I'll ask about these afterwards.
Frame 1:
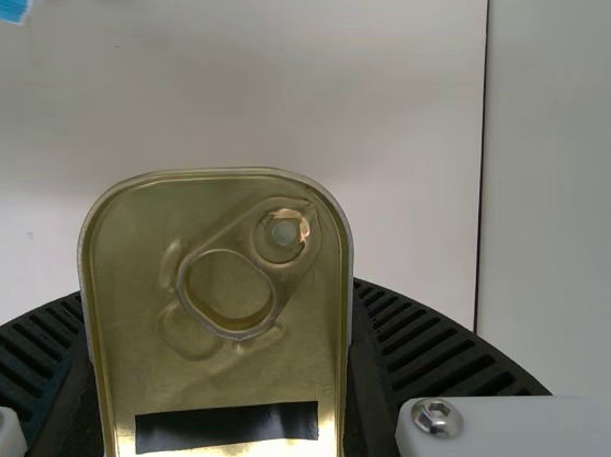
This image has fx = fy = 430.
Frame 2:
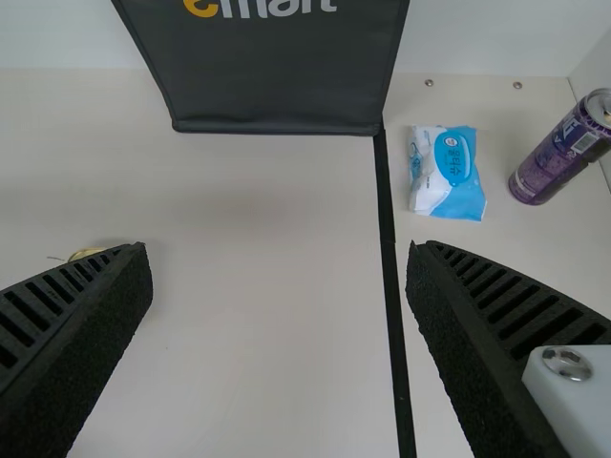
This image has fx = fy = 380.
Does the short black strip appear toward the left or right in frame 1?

Left.

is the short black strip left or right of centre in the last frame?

Right.

